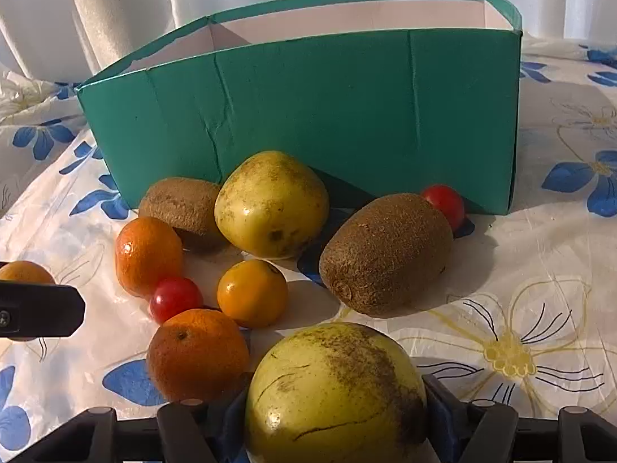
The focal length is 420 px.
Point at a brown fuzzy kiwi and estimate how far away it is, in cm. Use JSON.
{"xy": [394, 247], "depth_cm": 17.8}
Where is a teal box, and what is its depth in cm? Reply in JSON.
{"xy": [387, 89], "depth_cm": 19.1}
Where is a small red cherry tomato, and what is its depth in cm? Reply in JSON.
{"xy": [174, 295], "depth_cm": 19.6}
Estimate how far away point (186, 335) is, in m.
0.161
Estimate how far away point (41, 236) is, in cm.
30.5
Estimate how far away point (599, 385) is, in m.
0.148
